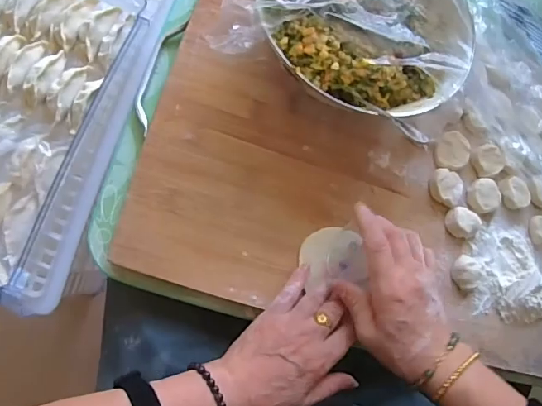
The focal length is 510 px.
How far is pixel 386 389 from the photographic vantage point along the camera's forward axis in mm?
492

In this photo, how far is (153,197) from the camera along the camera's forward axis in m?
0.425

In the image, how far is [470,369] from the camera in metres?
0.351

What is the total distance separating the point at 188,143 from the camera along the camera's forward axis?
0.435m

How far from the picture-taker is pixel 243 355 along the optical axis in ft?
1.253

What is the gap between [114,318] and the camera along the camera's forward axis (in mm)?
464

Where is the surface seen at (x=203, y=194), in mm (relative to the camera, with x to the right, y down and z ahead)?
(-58, -7, 436)

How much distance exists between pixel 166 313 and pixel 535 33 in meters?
0.549

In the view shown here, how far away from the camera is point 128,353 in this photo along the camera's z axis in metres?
0.434

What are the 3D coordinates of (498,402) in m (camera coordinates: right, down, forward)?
(0.171, 0.148, 0.331)

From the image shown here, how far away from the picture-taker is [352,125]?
1.550ft

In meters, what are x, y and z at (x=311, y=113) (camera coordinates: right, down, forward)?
(0.038, -0.083, 0.466)

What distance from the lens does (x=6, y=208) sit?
48.4 cm
